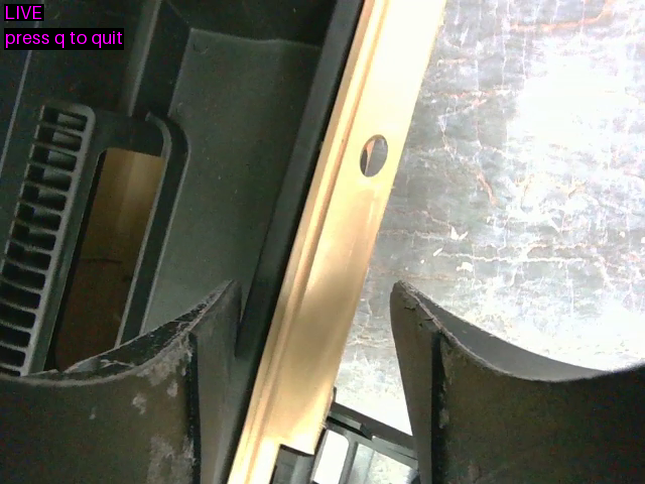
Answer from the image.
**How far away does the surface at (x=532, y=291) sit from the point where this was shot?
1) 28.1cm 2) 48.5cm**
1

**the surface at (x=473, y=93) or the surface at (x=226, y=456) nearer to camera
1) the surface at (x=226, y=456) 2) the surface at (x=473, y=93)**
1

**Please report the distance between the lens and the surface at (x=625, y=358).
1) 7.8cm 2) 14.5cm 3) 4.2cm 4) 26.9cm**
4

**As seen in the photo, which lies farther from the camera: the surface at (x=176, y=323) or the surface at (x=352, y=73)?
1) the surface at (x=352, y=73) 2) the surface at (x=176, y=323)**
1

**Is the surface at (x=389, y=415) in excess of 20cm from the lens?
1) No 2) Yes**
2

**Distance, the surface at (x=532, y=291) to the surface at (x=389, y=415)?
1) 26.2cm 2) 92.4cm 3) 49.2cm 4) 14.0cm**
4

